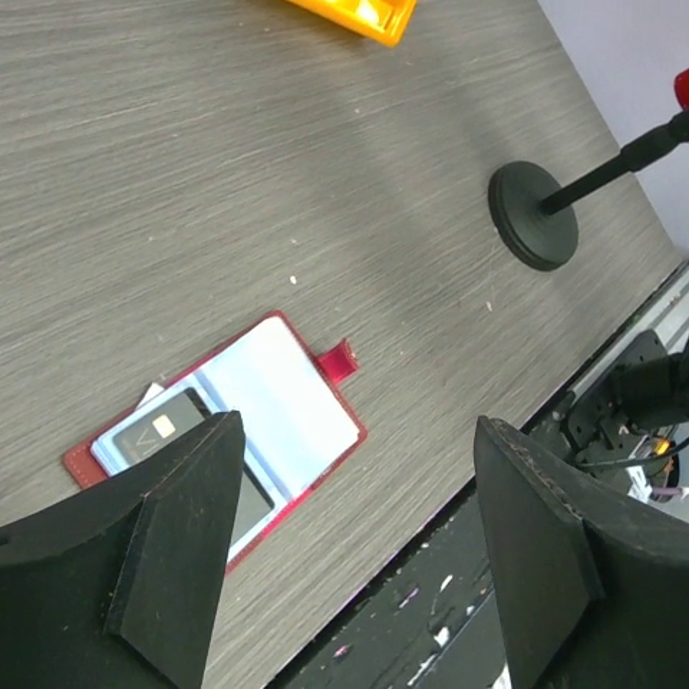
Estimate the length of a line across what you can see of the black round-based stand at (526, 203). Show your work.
Actual size ≈ 10.5 cm
Edge pixels: (506, 166), (559, 266)
Size in pixels = sqrt((559 - 506)^2 + (266 - 166)^2) = 113 px
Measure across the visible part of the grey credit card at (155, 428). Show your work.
Actual size ≈ 5.0 cm
Edge pixels: (121, 451), (200, 399)
Size in pixels = sqrt((200 - 121)^2 + (451 - 399)^2) = 95 px
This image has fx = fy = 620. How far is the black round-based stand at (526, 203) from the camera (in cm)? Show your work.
Depth = focal length * actual size / size in pixels = 620 * 10.5 / 113 = 57.6 cm
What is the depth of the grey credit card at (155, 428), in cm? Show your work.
Depth = focal length * actual size / size in pixels = 620 * 5.0 / 95 = 32.6 cm
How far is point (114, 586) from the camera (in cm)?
7.3
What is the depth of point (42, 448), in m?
0.308
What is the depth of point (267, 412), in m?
0.374
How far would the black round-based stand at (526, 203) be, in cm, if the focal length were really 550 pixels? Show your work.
Depth = focal length * actual size / size in pixels = 550 * 10.5 / 113 = 51.1 cm
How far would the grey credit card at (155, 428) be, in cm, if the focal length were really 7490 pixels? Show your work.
Depth = focal length * actual size / size in pixels = 7490 * 5.0 / 95 = 394.2 cm
